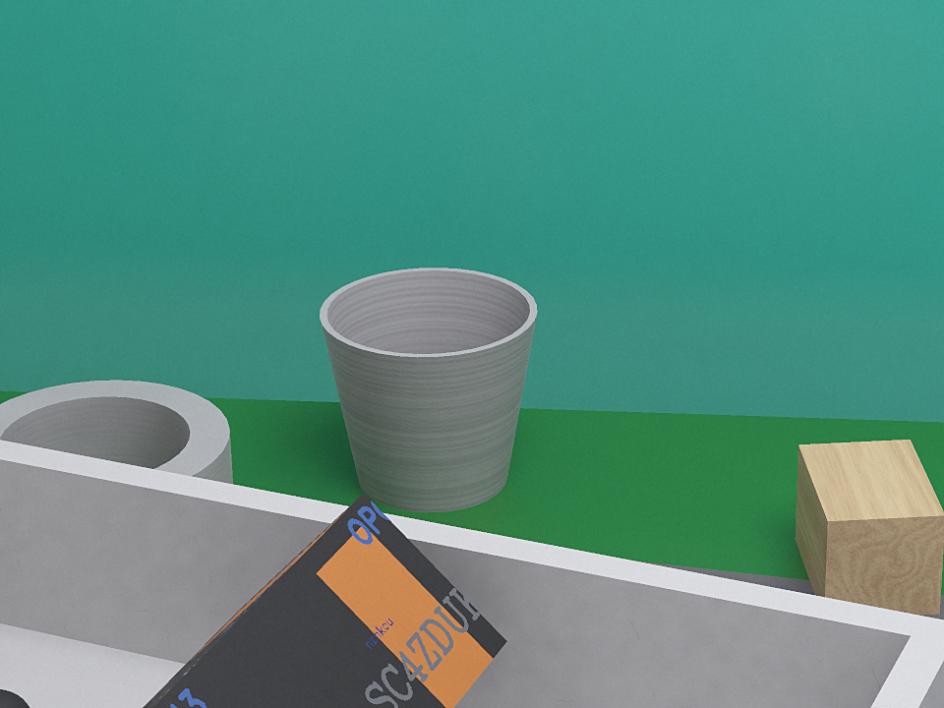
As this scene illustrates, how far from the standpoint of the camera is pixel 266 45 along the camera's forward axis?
1304 mm

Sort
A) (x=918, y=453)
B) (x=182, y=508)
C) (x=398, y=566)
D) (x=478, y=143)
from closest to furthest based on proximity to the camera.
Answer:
(x=398, y=566), (x=182, y=508), (x=918, y=453), (x=478, y=143)

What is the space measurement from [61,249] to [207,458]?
28.1 cm

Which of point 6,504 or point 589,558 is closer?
point 589,558

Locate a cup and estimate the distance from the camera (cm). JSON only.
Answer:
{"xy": [430, 402], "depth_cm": 113.6}

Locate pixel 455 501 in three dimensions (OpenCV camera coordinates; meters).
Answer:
(-0.007, 0.060, 1.167)

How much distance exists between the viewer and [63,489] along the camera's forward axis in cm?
104.7

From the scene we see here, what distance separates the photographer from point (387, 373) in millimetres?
1132

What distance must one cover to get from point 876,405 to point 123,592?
17.26 inches

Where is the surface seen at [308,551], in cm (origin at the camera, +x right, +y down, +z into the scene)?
(-5.3, 6.4, 92.3)

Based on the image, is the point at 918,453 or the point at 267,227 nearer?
the point at 918,453

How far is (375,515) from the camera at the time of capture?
0.955 meters

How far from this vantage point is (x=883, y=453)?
111.5 cm

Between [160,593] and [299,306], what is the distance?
331mm

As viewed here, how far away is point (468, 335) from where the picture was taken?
120.5 centimetres

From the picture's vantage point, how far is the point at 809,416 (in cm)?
135.3

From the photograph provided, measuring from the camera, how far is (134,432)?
1.168 m

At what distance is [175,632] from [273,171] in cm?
33.6
